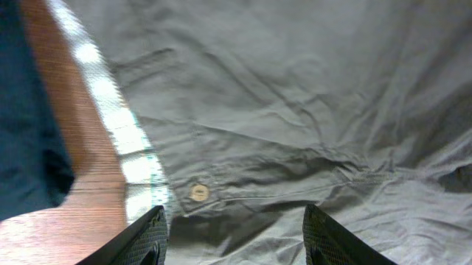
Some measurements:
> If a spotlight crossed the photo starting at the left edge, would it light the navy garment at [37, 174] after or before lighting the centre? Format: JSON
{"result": "before"}
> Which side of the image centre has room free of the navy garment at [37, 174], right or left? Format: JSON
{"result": "right"}
